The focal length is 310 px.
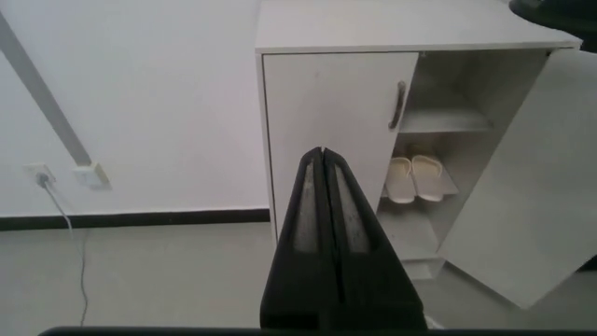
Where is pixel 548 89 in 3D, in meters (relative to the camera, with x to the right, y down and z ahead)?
(0.477, -0.156, 0.569)

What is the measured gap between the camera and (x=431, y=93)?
0.832 metres

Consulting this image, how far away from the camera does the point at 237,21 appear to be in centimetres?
73.5

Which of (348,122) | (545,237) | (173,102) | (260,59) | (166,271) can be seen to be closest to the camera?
(260,59)

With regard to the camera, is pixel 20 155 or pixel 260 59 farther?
pixel 20 155

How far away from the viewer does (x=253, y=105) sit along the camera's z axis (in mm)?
878

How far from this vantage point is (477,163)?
2.582 feet

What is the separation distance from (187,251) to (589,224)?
1.173 meters

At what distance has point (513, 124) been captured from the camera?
2.106 feet

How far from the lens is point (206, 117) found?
2.989 ft

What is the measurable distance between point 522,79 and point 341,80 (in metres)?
0.398

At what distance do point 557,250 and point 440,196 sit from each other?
0.278 meters

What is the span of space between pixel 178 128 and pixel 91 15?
0.345 meters

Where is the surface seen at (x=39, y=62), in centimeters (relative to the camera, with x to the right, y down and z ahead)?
(-66.0, -28.2, 77.6)

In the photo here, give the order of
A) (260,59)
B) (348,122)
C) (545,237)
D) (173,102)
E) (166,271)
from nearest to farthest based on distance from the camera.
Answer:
(260,59), (348,122), (545,237), (173,102), (166,271)

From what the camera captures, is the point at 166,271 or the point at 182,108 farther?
the point at 166,271

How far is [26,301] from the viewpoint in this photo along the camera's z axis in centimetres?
103.4

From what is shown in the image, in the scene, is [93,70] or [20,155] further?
[20,155]

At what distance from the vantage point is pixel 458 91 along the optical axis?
845 millimetres

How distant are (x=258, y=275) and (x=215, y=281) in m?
0.156

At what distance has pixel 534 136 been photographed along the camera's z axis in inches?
24.69

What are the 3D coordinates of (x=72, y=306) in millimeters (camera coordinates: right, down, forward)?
(-760, 457, 1021)

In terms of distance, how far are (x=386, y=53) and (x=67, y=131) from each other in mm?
932
